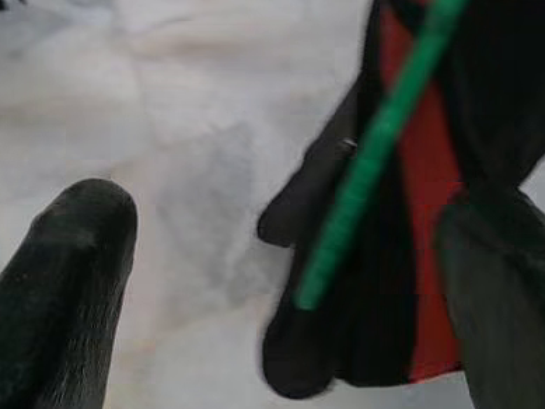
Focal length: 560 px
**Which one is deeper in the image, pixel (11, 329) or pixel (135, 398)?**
Pixel (135, 398).

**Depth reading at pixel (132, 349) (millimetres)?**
695 millimeters.

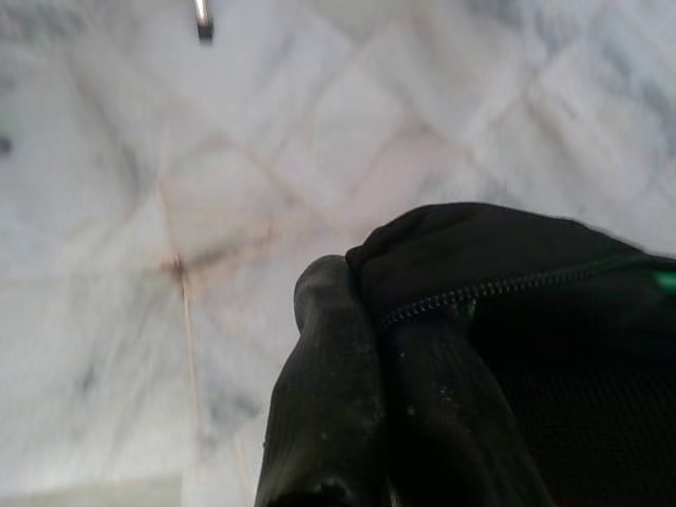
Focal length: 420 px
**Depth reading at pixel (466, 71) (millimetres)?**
756 millimeters.

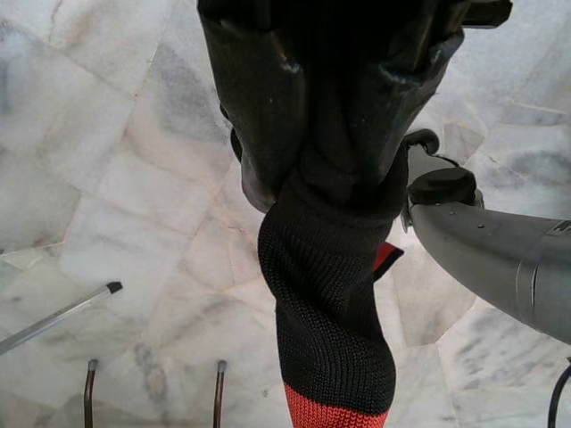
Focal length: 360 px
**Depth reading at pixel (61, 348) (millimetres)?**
1031 millimeters.

